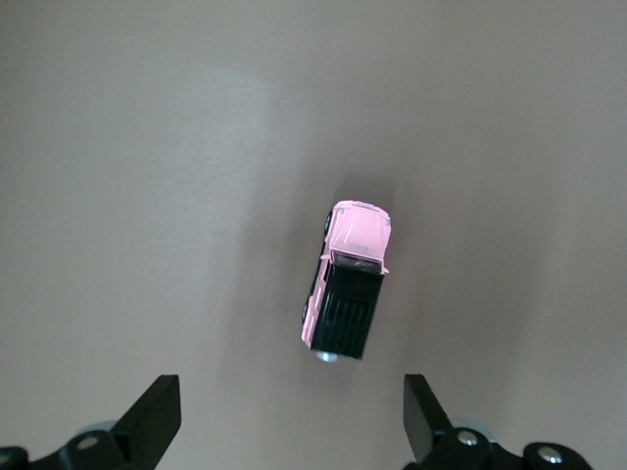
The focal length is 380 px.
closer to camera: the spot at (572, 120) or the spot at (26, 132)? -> The spot at (26, 132).
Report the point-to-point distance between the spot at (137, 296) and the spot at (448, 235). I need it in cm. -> Roughly 27.9 cm.
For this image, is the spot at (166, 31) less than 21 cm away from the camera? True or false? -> False.
